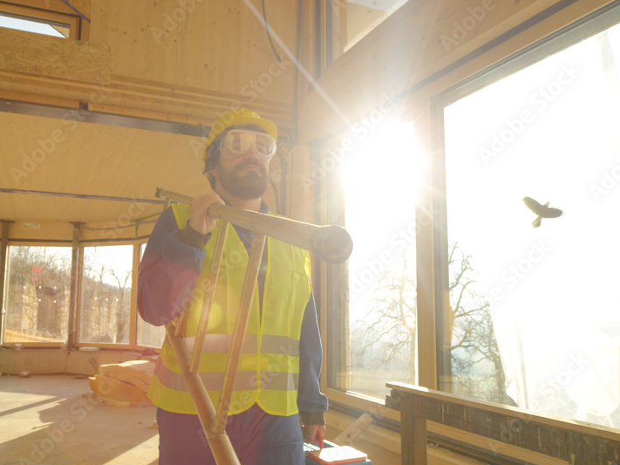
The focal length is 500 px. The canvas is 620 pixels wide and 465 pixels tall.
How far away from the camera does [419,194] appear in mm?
2819

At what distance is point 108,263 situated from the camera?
952 cm

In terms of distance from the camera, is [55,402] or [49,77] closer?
[49,77]

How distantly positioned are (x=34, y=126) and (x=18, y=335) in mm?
6180

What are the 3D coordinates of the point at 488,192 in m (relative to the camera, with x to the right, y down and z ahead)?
(0.85, -0.19, 2.42)

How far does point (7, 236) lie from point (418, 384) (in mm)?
9265

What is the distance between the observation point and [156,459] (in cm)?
409

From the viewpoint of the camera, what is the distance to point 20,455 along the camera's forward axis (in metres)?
4.12

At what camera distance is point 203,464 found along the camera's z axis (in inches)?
57.2

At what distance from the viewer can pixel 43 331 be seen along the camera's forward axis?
935 centimetres

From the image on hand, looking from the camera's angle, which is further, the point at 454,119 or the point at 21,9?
the point at 21,9

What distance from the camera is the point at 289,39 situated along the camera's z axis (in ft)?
14.0

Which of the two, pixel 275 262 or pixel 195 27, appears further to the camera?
pixel 195 27

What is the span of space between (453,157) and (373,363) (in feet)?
4.68

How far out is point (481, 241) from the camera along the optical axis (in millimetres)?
2451

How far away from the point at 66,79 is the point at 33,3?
2.99 meters

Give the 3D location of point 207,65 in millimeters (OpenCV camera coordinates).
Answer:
(-815, -1316, 3913)

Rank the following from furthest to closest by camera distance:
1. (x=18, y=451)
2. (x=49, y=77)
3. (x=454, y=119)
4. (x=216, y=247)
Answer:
(x=18, y=451), (x=49, y=77), (x=454, y=119), (x=216, y=247)

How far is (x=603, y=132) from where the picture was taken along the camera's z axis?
1.88 m

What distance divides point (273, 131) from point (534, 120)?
1125 mm

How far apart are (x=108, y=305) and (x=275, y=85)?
22.5 feet

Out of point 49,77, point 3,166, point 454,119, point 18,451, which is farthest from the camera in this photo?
point 3,166

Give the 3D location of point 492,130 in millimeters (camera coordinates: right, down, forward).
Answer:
(877, -492, 2442)
